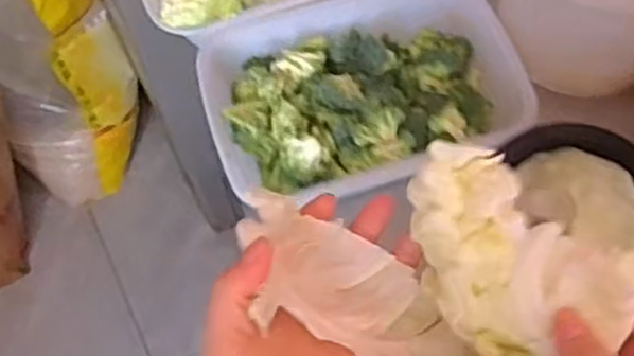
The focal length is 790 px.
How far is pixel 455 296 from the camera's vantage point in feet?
1.285

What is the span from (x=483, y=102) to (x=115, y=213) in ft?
3.828

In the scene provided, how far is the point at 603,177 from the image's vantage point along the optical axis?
0.631 meters

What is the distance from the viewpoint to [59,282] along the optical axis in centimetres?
167.4

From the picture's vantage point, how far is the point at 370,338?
420 millimetres

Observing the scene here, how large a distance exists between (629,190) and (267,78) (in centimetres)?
35.3

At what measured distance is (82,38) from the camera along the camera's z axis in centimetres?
147.0

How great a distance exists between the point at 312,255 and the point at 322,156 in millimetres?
303

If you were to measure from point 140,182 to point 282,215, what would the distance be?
1.391 meters

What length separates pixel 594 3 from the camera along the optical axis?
27.50 inches

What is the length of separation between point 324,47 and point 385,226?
0.376 m

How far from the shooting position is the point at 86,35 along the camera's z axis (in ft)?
4.811

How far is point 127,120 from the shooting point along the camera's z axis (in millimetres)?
1681

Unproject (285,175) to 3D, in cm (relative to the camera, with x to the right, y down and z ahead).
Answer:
(-2.7, -0.3, 72.9)

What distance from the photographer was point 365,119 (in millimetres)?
737

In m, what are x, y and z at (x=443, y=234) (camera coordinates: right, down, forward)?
(0.063, 0.028, 0.388)

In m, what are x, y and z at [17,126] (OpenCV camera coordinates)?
(-0.540, -0.098, 1.527)

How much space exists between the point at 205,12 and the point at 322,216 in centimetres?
40.6
